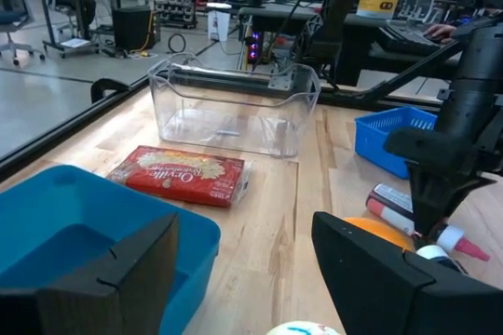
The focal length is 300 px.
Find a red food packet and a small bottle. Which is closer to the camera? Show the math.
Red food packet: pixel (177, 175), depth ≈ 36.9 cm
Small bottle: pixel (388, 201), depth ≈ 33.1 cm
Compare the depths: 33.1 < 36.9
Closer to the camera: small bottle
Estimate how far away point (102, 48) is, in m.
4.129
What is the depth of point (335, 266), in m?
0.090
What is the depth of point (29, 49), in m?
3.741
